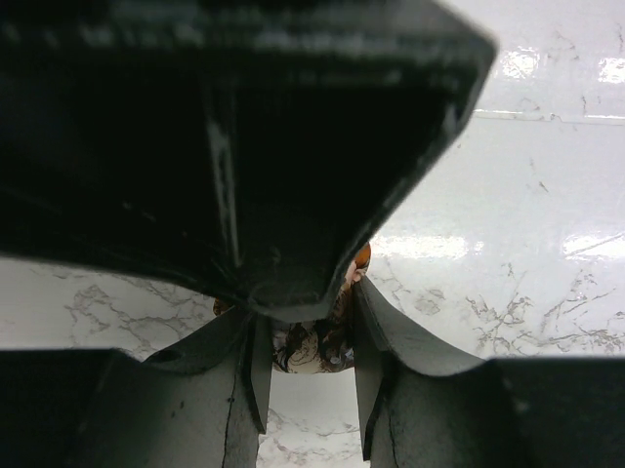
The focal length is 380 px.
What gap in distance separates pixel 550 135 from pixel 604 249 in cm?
5.9

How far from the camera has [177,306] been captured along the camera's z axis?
160mm

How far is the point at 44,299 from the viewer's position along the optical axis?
0.509 ft

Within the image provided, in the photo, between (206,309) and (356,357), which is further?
(206,309)

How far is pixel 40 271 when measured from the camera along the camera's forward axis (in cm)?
15.2

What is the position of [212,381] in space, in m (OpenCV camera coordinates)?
(-0.017, 0.023, 0.061)

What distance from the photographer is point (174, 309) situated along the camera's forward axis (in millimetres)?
160

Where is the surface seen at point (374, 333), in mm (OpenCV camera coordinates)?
(14, 24, 93)

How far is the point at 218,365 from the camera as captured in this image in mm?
67

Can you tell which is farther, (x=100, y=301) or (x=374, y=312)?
(x=100, y=301)

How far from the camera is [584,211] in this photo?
0.164 meters

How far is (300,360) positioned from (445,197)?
0.087 metres

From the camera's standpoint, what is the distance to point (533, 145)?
0.155 m

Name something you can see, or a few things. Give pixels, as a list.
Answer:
- tie [312,352]

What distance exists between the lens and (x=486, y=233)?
163 mm

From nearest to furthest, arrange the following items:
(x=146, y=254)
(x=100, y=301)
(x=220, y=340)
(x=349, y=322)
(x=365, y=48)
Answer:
(x=365, y=48) < (x=146, y=254) < (x=220, y=340) < (x=349, y=322) < (x=100, y=301)

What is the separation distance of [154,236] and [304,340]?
0.272ft

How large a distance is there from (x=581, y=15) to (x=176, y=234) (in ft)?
0.559
